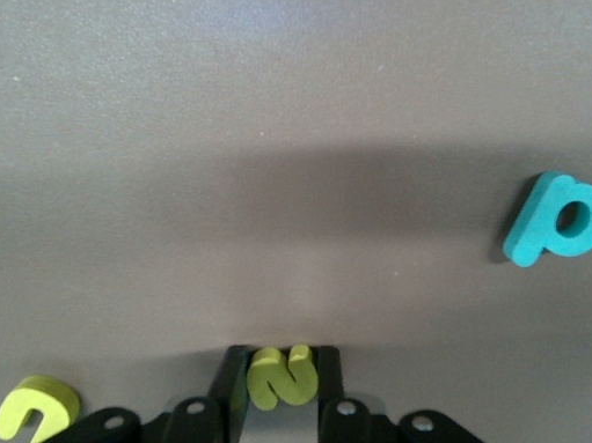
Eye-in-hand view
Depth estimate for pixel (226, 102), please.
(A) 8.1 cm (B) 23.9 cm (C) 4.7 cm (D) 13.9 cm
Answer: (D)
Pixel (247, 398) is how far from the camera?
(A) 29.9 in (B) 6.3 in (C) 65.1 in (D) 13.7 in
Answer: (B)
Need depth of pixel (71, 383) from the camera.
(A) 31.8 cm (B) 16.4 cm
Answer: (B)
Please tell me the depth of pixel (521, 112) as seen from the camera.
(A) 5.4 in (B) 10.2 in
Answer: (A)
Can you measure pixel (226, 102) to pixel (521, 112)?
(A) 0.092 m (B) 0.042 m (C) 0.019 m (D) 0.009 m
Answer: (A)
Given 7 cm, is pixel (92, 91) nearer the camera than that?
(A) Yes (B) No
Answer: (B)
